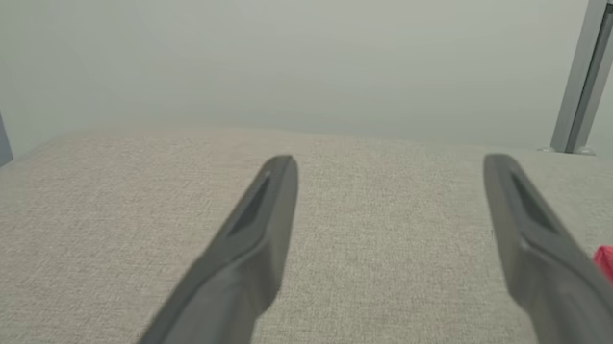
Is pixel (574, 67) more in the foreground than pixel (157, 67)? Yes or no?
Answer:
Yes
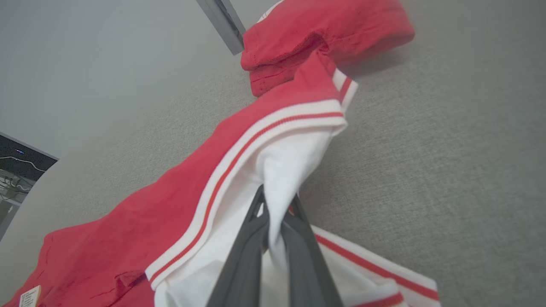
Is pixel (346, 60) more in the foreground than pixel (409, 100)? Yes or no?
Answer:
No
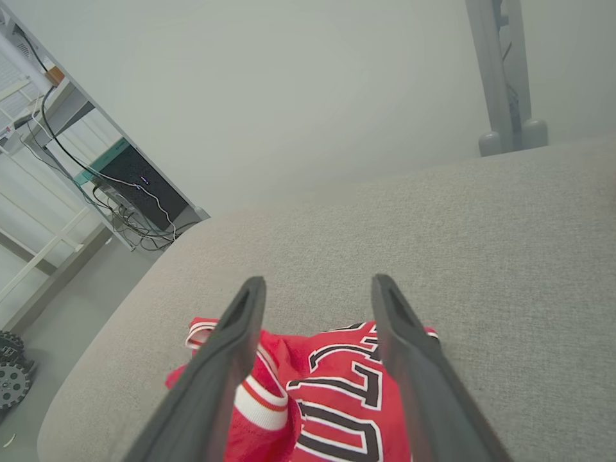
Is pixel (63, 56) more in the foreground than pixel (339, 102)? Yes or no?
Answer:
No
